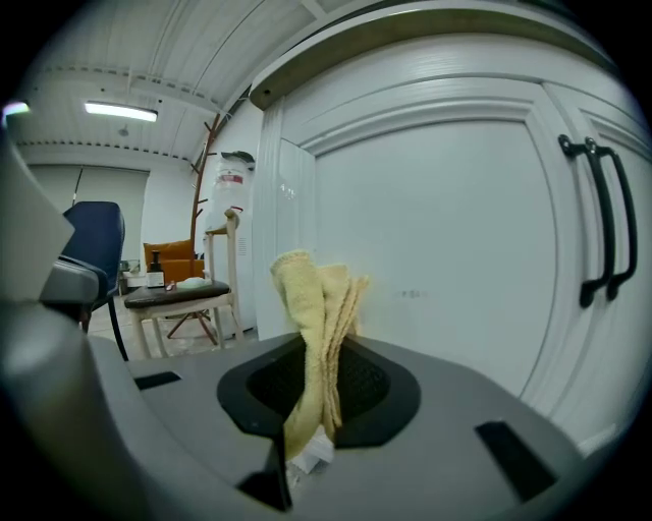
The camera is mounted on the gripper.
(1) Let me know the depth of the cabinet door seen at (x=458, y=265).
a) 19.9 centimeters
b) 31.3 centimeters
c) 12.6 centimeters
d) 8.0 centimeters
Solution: d
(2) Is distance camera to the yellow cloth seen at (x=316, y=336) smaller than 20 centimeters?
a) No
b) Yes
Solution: b
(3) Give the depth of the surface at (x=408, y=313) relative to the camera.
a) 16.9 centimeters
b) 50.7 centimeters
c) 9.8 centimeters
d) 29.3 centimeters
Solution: c
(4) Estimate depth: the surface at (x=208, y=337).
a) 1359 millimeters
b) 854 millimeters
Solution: b
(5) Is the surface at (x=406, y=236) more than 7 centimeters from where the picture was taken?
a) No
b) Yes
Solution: b
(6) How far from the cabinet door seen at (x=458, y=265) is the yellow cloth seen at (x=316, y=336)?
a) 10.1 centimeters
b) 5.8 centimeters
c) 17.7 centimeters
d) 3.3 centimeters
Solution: a
